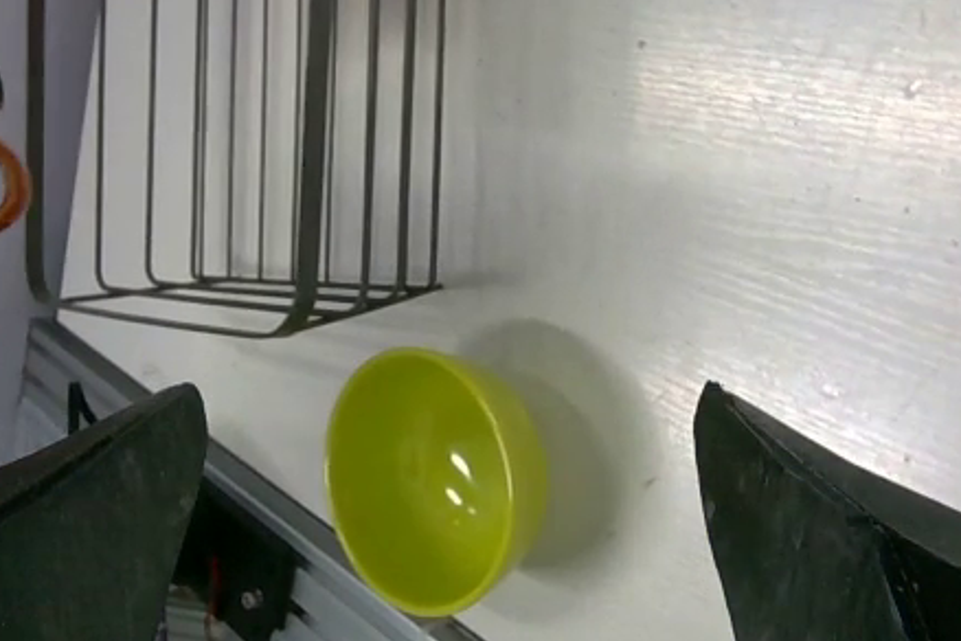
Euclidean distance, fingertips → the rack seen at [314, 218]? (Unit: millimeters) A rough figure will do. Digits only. 189
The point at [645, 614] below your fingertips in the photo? yes
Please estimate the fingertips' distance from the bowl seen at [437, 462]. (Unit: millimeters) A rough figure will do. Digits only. 261
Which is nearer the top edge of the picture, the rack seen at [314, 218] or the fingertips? the rack seen at [314, 218]
